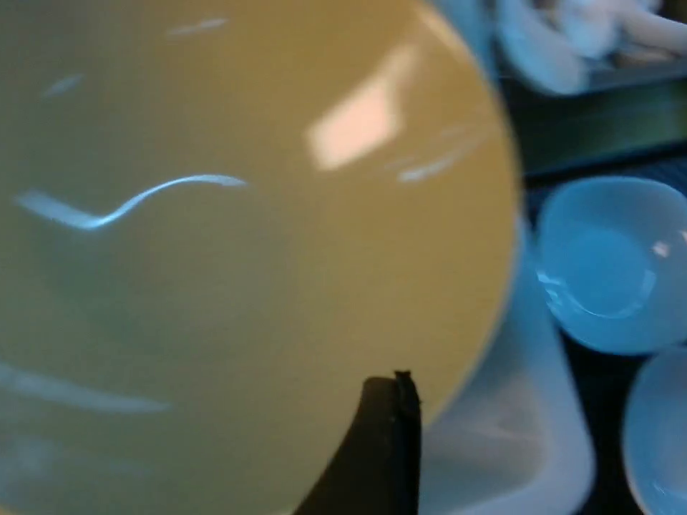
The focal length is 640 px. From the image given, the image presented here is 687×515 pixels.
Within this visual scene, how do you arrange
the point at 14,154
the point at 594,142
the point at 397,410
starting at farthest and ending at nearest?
1. the point at 594,142
2. the point at 14,154
3. the point at 397,410

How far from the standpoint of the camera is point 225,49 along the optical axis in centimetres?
27.7

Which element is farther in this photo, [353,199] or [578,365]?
[578,365]

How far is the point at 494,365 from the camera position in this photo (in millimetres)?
307

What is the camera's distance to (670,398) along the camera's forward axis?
0.435m

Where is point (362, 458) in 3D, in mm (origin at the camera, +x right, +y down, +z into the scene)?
(3, 28, 90)

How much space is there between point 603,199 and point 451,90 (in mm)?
234

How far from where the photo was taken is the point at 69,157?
9.99 inches

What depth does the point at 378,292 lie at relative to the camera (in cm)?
26.4

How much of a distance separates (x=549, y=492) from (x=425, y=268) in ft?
0.343

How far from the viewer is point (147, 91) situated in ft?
0.880

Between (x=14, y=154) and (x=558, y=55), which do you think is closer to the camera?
(x=14, y=154)

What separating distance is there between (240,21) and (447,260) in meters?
0.135

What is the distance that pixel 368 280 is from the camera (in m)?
0.269

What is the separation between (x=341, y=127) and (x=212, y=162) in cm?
5.9

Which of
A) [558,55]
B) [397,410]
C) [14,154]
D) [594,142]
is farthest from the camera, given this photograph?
[594,142]

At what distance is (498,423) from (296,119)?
172 millimetres

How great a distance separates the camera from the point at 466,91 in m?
0.268

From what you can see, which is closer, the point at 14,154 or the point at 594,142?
the point at 14,154

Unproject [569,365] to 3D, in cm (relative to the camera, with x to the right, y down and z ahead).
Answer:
(15.3, 7.3, 43.4)

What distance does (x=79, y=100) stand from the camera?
252 mm

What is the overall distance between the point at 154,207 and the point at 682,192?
0.400 metres

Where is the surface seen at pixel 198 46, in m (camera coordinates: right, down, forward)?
(-0.061, -0.089, 0.274)
